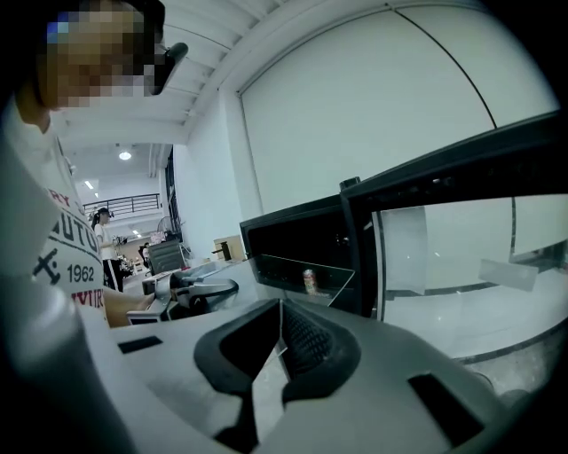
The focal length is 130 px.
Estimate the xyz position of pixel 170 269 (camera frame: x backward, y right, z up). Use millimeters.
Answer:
(-1506, -1617, -573)

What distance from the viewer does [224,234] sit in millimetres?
1256

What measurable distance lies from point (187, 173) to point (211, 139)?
0.894 m

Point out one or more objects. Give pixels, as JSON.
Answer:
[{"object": "fridge", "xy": [293, 239]}, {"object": "pane", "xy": [307, 266]}]

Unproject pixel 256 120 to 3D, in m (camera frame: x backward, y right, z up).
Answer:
(-1.001, -0.260, 0.974)

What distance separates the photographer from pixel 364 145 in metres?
0.624

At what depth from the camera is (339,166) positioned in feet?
2.410

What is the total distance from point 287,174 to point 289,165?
2.63 inches

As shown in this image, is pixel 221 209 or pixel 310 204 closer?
pixel 310 204

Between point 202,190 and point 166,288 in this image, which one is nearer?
point 166,288

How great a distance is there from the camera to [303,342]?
75mm

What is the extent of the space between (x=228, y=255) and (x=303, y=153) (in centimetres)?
101.1

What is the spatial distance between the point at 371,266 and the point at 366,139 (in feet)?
2.517

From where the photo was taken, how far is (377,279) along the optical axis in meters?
0.183

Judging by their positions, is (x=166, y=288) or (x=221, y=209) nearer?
(x=166, y=288)

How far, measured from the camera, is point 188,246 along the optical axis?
2220mm

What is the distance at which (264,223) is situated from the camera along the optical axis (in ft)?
1.218

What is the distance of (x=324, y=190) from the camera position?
2.696 feet
